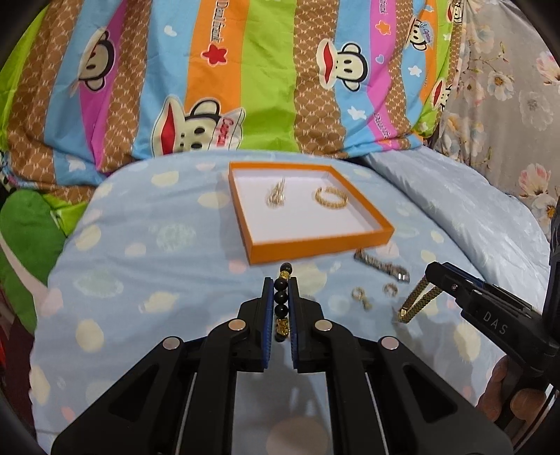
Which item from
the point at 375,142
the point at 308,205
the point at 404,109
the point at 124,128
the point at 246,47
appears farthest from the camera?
the point at 404,109

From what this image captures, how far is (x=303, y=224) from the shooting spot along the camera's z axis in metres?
0.304

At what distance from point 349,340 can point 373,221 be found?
28.6 centimetres

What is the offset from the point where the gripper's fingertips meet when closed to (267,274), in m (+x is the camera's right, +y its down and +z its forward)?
(-0.013, 0.016, 0.095)

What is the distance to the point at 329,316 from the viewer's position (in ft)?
0.641

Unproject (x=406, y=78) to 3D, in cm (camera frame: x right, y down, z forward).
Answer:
(52.4, -61.5, 61.3)

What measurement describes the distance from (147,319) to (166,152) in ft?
1.243

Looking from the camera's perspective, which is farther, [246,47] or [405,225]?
[246,47]

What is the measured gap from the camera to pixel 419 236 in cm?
33.0

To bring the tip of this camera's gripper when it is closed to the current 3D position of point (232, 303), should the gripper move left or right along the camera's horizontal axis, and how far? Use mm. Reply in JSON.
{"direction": "left", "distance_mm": 44}

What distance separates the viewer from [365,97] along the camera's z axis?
571 mm

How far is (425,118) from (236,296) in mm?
1122

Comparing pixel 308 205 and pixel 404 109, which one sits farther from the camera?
pixel 404 109

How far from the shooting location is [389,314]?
203 mm

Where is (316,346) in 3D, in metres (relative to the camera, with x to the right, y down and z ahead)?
(0.013, 0.043, 0.069)

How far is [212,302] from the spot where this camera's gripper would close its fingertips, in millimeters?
93

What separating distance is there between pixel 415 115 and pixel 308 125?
1.788ft

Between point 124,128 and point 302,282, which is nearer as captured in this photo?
point 302,282

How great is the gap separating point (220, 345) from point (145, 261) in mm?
194

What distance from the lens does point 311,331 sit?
0.076 m

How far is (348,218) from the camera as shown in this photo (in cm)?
33.2

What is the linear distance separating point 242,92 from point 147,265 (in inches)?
17.10

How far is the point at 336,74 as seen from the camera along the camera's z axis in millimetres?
524

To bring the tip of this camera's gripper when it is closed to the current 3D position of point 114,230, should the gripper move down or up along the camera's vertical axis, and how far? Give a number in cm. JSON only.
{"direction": "up", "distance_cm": 3.1}

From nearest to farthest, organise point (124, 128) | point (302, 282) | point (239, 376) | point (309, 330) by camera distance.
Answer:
point (309, 330), point (239, 376), point (302, 282), point (124, 128)

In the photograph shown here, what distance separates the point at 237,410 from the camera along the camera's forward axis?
117mm

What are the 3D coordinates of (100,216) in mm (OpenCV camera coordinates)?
(-265, -16, 236)
